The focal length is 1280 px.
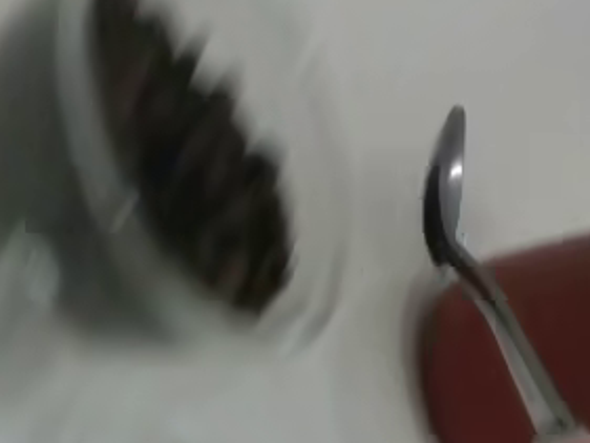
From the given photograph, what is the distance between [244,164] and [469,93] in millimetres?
329

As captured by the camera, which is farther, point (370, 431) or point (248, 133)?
point (370, 431)

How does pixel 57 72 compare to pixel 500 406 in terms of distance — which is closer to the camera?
pixel 57 72

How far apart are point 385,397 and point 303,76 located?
0.112 meters

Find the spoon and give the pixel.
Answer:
(498, 313)

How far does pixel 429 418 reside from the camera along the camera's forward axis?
0.454 metres

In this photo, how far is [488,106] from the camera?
595 mm

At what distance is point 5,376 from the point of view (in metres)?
0.292

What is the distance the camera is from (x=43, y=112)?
230 mm

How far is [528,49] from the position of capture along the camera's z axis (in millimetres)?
662

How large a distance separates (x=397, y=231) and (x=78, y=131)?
10.59 inches

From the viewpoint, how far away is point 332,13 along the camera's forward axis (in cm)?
49.1

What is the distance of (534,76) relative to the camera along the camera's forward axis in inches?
25.94

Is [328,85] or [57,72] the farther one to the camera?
[328,85]

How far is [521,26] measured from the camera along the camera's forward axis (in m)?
0.662

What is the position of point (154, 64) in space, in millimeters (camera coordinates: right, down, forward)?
(-27, -30, 250)

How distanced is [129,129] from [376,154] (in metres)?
0.258

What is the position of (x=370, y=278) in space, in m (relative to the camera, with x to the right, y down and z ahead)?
(0.026, 0.020, 0.453)
